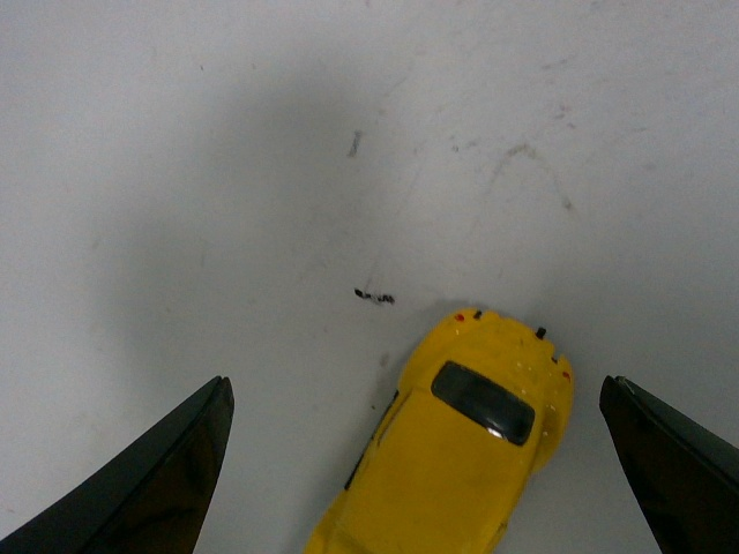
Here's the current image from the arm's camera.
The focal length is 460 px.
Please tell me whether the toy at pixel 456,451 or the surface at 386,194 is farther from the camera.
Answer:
That would be the surface at 386,194.
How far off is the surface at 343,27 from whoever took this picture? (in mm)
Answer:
The camera is 163 mm from the surface at 343,27.
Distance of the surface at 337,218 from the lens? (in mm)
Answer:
It's roughly 165 mm from the lens.
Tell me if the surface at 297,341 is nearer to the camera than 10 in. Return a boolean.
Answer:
True
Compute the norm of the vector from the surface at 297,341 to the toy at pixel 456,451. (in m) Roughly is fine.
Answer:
0.08 m or so.
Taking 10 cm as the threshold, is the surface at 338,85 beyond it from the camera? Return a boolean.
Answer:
True
